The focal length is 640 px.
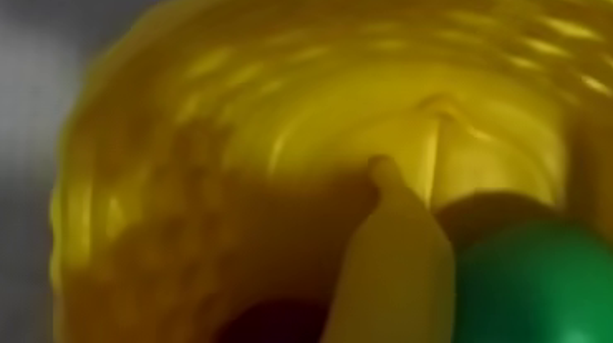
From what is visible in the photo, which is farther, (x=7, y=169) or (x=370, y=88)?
(x=7, y=169)

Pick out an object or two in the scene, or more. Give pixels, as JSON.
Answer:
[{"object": "green fruit", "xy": [542, 310]}]

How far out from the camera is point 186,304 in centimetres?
22.4

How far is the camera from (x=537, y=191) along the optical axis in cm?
22.6

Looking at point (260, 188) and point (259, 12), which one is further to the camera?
point (260, 188)

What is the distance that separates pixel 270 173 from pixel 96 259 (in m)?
0.080

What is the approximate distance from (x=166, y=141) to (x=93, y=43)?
0.094 meters

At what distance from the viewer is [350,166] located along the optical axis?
237mm

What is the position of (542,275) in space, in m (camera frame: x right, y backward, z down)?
(0.076, -0.195, 0.034)

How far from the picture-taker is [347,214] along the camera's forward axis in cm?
23.8

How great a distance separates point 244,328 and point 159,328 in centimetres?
3.6

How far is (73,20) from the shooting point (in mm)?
259

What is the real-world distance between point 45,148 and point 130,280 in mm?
105

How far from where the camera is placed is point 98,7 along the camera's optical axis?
0.258 metres

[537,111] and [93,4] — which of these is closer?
[537,111]

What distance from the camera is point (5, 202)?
0.273 meters

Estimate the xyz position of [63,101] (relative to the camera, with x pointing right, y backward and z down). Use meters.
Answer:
(-0.106, -0.263, -0.030)

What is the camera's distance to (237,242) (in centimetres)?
23.8
